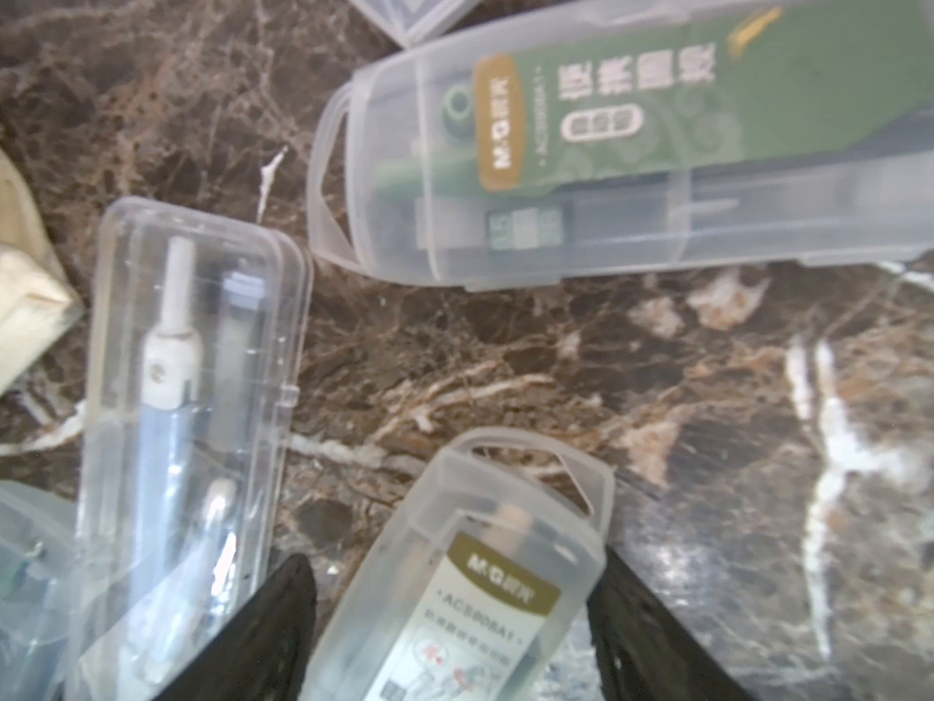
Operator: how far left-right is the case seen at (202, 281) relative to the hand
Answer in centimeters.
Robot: Best guess: 5.8 cm left.
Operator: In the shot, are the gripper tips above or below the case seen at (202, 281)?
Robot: In the shot, the gripper tips are below the case seen at (202, 281).
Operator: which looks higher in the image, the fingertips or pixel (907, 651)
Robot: The fingertips are higher in the image.
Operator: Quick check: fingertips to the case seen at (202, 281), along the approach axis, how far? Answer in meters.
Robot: Roughly 0.026 m ahead of the tips.
